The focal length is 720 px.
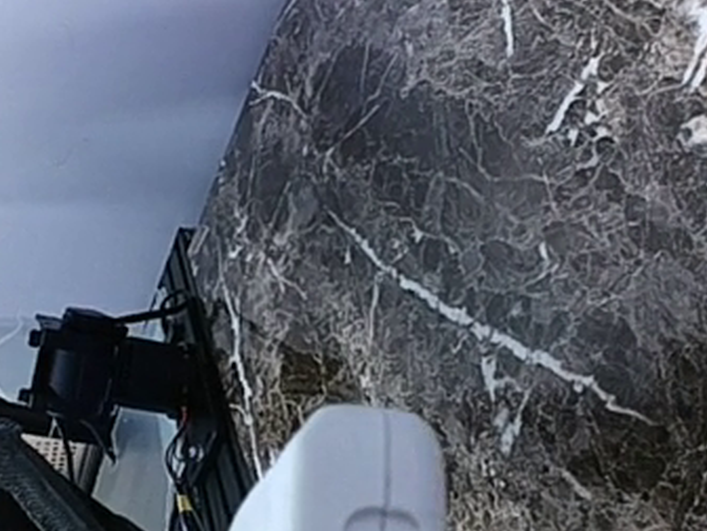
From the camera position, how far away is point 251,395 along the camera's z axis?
509mm

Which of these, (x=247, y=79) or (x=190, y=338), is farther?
(x=247, y=79)

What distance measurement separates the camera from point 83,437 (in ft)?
2.760

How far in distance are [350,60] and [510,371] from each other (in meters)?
0.278

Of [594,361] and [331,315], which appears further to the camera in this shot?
[331,315]

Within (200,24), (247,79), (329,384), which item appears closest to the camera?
(329,384)

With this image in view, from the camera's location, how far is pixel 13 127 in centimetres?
64.7

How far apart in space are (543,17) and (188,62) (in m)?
0.447

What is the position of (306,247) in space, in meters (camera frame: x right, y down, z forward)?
(-0.032, -0.012, 0.481)

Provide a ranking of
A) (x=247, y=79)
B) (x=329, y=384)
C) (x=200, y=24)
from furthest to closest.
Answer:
(x=247, y=79), (x=200, y=24), (x=329, y=384)

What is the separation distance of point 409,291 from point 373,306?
34 millimetres

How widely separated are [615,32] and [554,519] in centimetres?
18.9

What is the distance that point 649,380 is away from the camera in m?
0.225

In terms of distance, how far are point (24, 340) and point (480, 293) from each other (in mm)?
369

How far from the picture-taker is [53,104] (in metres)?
0.650

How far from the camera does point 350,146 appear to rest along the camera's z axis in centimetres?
45.8

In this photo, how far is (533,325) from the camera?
0.917 ft

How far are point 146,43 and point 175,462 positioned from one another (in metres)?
0.392

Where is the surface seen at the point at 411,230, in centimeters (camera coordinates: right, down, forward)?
(3.0, -1.8, 37.5)

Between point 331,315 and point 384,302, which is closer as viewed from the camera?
point 384,302

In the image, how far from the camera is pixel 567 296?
0.267 meters

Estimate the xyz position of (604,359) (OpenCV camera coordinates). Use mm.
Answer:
(89, 33, 244)

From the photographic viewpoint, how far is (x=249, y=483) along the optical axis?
0.479 m
